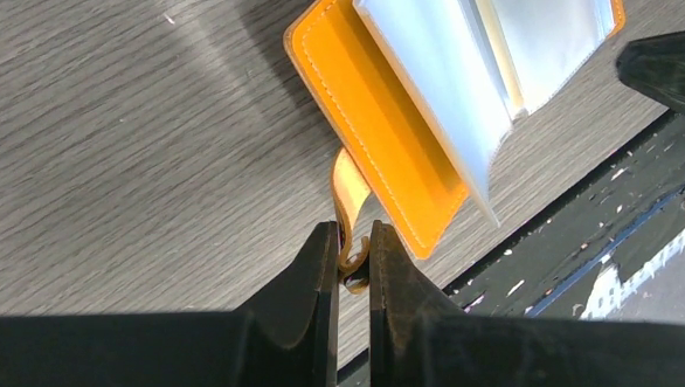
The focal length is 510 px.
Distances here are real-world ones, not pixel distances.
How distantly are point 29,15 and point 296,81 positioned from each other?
0.255ft

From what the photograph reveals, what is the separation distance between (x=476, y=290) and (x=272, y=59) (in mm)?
173

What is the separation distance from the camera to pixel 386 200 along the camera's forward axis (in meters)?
0.169

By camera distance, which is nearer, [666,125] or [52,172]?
[52,172]

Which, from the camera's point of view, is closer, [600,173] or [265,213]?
[265,213]

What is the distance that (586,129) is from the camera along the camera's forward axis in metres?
0.262

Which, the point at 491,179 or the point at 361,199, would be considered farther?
the point at 491,179

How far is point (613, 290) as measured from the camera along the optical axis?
347mm

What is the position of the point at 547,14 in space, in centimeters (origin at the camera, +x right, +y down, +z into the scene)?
(8.3, -7.2, 19.7)

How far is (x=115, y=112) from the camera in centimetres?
14.9

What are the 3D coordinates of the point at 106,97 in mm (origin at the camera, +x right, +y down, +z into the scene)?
(-68, -28, 146)

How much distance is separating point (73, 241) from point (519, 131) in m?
0.191

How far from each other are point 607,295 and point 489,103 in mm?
225

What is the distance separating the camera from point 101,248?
164 mm

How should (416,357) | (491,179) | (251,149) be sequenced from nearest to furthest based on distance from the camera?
(416,357), (251,149), (491,179)

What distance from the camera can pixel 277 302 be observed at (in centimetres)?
8.7

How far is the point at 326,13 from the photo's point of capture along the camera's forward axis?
137mm

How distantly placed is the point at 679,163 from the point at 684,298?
15.5cm

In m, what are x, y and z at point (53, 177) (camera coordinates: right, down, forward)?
(-0.084, -0.005, 0.148)

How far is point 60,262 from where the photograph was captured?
0.525ft

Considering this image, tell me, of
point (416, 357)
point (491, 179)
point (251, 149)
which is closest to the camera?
point (416, 357)

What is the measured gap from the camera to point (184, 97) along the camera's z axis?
0.156m
